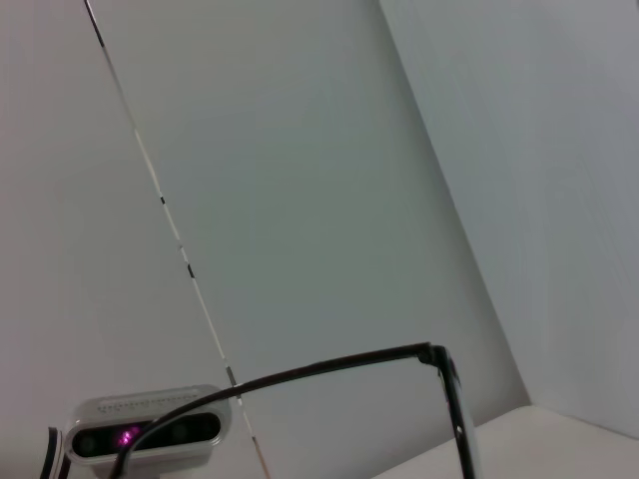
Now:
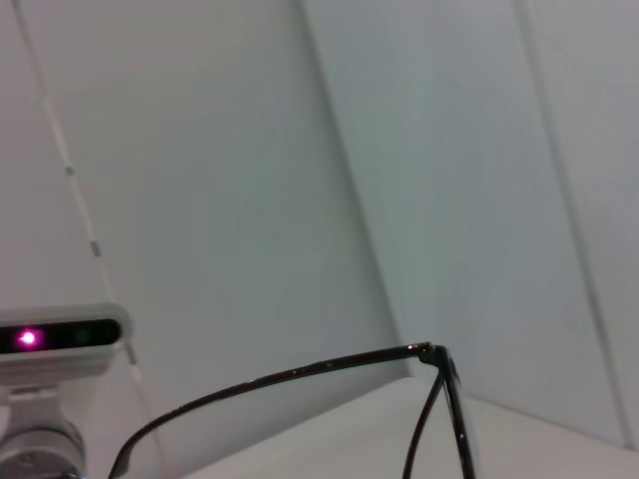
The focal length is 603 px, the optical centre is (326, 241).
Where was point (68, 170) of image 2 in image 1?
[162, 208]
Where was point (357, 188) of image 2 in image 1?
[453, 206]
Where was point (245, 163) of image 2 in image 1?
[334, 189]
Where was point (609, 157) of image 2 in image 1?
out of view
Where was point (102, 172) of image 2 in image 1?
[195, 208]
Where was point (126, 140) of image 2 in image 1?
[216, 175]
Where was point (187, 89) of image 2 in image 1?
[273, 119]
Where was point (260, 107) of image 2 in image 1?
[346, 130]
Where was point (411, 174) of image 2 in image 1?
[513, 190]
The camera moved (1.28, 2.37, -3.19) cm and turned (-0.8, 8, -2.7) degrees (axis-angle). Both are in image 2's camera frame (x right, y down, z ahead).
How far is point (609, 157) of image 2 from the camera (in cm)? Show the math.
Same point in image 1: out of view, so can't triangulate
Depth by eye ~ 51.1 cm
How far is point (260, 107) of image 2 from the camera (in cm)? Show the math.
Same point in image 1: (346, 130)
Lens distortion: small
Corrected for the turn = (346, 130) rotated by (0.8, -8, 2.7) degrees = (267, 120)
Parallax in y = 120 - 107 = 13 px
Pixels from centre = 120 - 241 = -121 px
Depth = (focal length * move down - pixels from centre * move ahead) / parallax = (603 * 2.37 - (-121) * (-3.19)) / 13 = (1429.11 - 385.99) / 13 = 1043.12 / 13 = 80.2 cm
